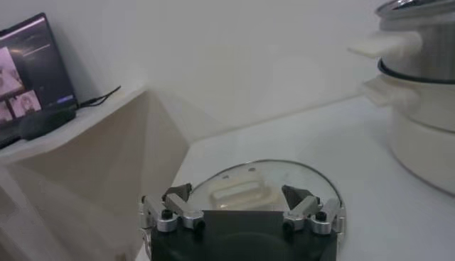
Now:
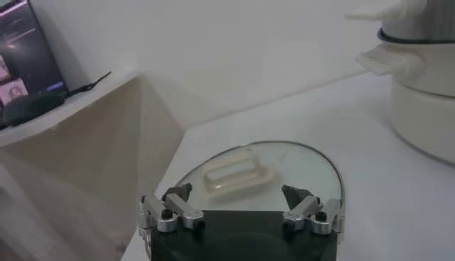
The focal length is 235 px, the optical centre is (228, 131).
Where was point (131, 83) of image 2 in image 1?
[138, 97]
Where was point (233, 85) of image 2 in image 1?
[238, 102]
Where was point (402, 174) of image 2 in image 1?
[400, 200]
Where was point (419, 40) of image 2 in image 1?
[416, 76]
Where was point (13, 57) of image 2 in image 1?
[27, 70]
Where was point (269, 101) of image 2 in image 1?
[272, 118]
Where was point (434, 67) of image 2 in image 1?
[430, 102]
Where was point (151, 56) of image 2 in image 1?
[159, 72]
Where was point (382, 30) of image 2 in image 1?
[381, 61]
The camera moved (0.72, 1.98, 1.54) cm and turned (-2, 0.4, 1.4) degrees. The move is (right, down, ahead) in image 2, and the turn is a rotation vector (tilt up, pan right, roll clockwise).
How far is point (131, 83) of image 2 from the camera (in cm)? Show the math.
Match in image 1: (138, 97)
Lens distortion: small
Without the rotation = (138, 97) rotated by (2, -0.4, -1.4) degrees = (135, 91)
Shift in y = 91 − 83 = 8 px, too small to triangulate
Depth by eye ≈ 64.0 cm
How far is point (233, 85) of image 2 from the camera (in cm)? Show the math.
Match in image 1: (238, 102)
Lens distortion: small
Without the rotation = (238, 102) rotated by (2, -0.4, -1.4) degrees = (236, 93)
Shift in y = 93 − 85 = 8 px, too small to triangulate
Depth by eye ≈ 62.2 cm
